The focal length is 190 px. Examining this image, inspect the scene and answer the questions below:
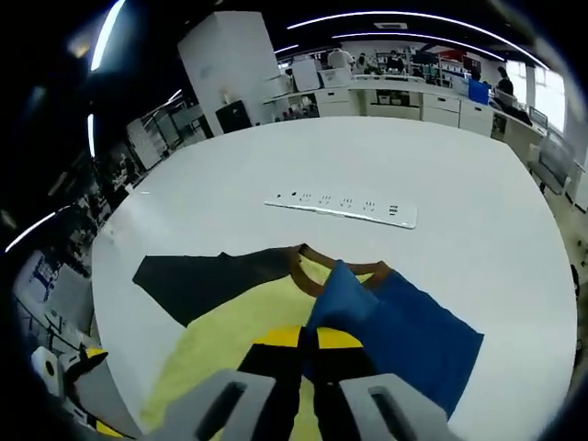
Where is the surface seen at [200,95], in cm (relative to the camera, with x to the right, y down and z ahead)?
(-160.4, -217.4, 206.7)

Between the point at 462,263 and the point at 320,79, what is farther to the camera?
the point at 320,79

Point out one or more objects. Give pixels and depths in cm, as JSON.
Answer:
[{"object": "power strip", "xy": [343, 203], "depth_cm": 34.1}]

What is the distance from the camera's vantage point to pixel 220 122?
7.026 feet

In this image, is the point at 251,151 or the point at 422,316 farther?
the point at 251,151

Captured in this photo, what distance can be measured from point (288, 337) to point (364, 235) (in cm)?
22.7

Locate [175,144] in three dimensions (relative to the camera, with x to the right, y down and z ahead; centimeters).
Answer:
(-411.6, -290.5, 462.3)

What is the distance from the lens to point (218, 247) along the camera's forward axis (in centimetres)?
34.8

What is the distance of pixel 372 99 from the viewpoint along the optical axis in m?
3.188

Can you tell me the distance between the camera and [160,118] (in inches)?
150.11

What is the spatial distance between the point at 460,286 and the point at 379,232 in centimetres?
14.7

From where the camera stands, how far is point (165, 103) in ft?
11.952

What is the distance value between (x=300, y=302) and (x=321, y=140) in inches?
20.11

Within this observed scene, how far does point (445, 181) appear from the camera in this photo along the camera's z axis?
1.032 feet

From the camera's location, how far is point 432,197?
0.976 feet

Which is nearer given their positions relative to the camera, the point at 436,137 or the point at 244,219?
the point at 244,219

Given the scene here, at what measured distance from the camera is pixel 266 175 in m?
0.482

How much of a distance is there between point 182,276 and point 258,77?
2926 millimetres
